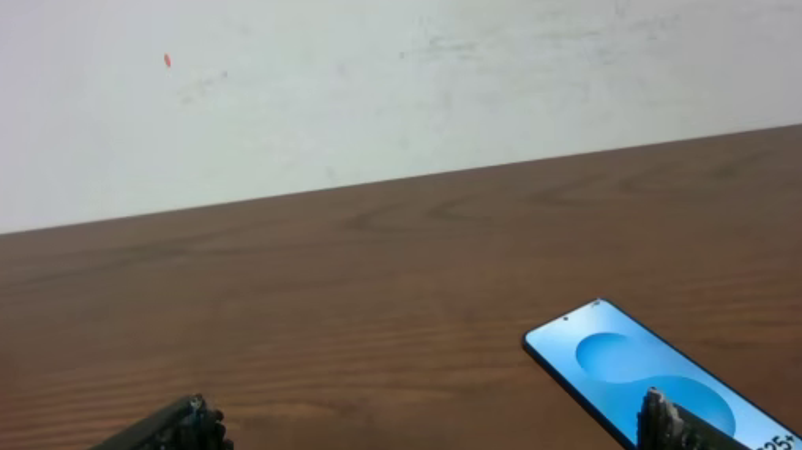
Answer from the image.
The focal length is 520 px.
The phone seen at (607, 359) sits 26 centimeters from the gripper's fingertips.
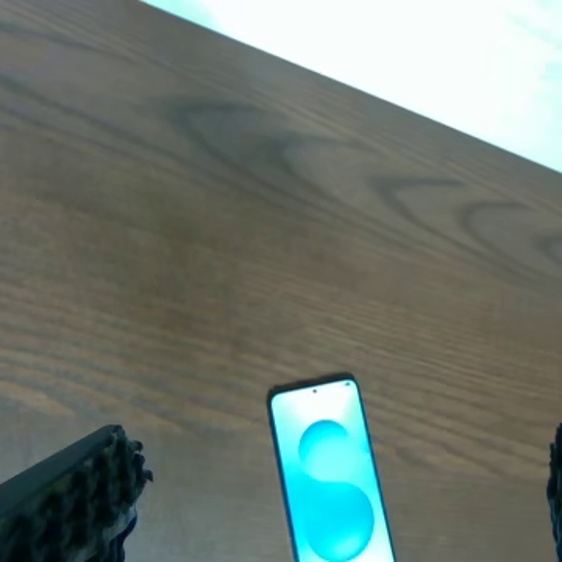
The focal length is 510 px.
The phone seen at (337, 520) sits 31 centimeters from the gripper's fingertips.
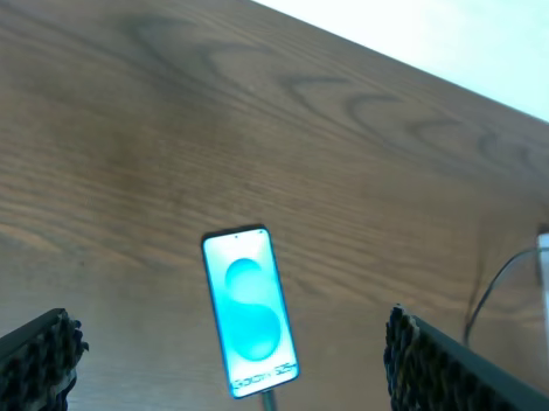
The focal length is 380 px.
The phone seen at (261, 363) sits 31 centimeters from the gripper's fingertips.
